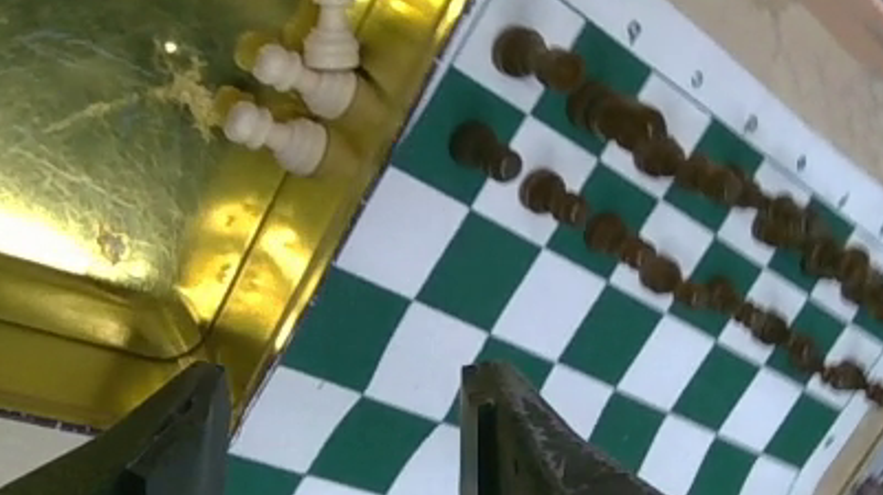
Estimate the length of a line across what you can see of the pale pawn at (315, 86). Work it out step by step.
Actual size ≈ 2.8 cm
Edges: (254, 65), (352, 100)
Apparent size = √((352 - 254)² + (100 - 65)²) = 104 px
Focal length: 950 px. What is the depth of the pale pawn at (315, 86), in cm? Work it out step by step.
Depth = focal length · actual size / apparent size = 950 · 2.8 / 104 = 25.6 cm
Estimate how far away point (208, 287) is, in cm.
28.5
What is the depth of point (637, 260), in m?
0.328
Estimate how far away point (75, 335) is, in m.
0.268
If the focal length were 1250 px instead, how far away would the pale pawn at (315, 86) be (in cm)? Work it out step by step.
Depth = focal length · actual size / apparent size = 1250 · 2.8 / 104 = 33.7 cm
